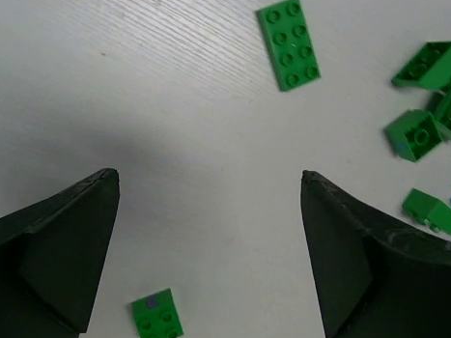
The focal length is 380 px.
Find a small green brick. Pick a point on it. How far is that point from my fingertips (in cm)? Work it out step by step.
Where the fingertips would meet: at (208, 178), depth: about 14.9 cm
Small green brick: at (281, 20), depth: about 27.4 cm
Ahead = object depth - fingertip depth = 27.4 - 14.9 = 12.5 cm
Right of the fingertips: about 4.9 cm
Down from the fingertips: about -10.0 cm
Total distance = sqrt(ahead^2 + right^2 + down^2) = sqrt(12.5^2 + 4.9^2 + (-10.0)^2) = 16.7 cm
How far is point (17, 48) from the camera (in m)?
0.24
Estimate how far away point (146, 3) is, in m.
0.26
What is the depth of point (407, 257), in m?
0.07
